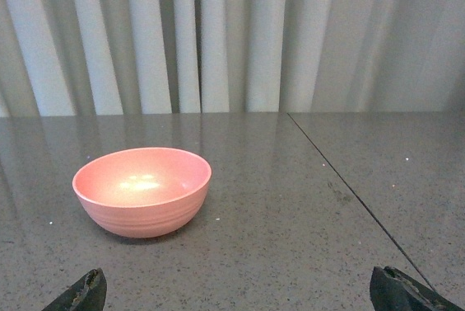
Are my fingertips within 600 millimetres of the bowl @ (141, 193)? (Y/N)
Y
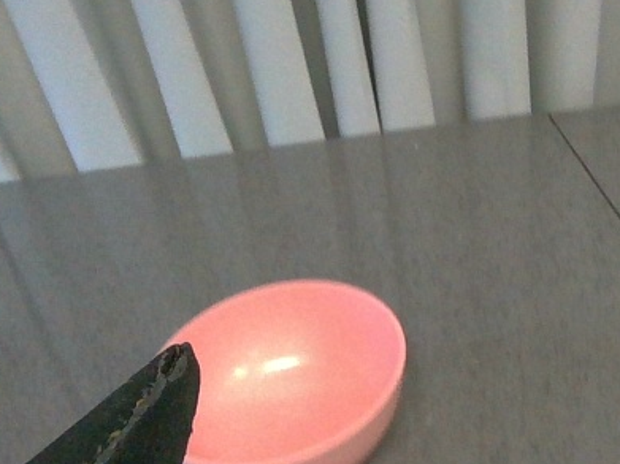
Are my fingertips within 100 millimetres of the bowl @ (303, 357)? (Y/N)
N
